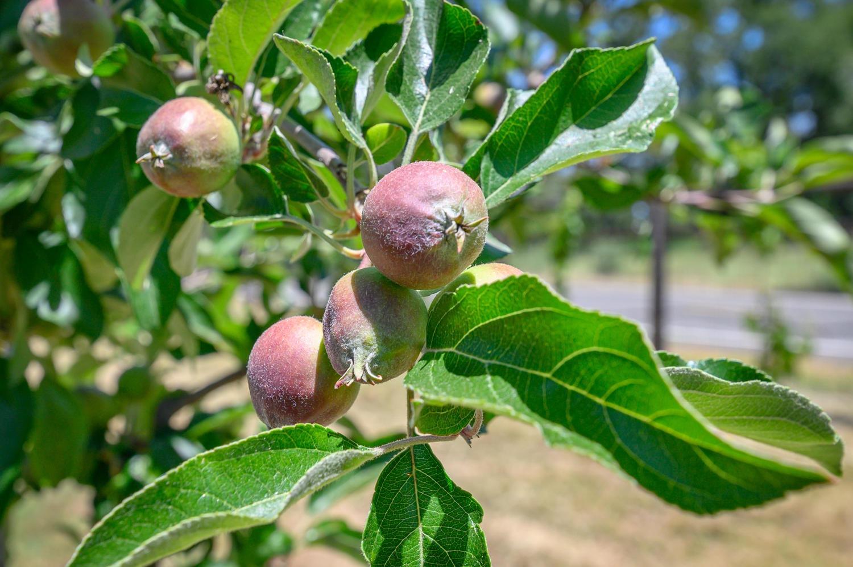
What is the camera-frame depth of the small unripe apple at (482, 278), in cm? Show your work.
Opposite edges: (432, 300), (523, 272)
Actual size across the line of sight: about 2.6 cm
Size in pixels = sqrt((523 - 432)^2 + (300 - 272)^2) = 95 px
Focal length: about 630 px
Distance = focal length * actual size / size in pixels = 630 * 2.6 / 95 = 17.2 cm
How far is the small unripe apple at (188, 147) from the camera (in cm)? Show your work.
Opposite edges: (135, 148), (241, 148)
Actual size across the line of sight: about 3.5 cm
Size in pixels = 241 - 135 = 106 px
Distance = focal length * actual size / size in pixels = 630 * 3.5 / 106 = 20.8 cm
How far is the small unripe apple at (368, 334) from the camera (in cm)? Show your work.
Opposite edges: (371, 266), (371, 384)
Actual size across the line of sight: about 2.9 cm
Size in pixels = 384 - 266 = 118 px
Distance = focal length * actual size / size in pixels = 630 * 2.9 / 118 = 15.5 cm
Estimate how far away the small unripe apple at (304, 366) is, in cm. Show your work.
Opposite edges: (248, 384), (359, 385)
Actual size across the line of sight: about 3.0 cm
Size in pixels = sqrt((359 - 248)^2 + (385 - 384)^2) = 111 px
Distance = focal length * actual size / size in pixels = 630 * 3.0 / 111 = 17.0 cm
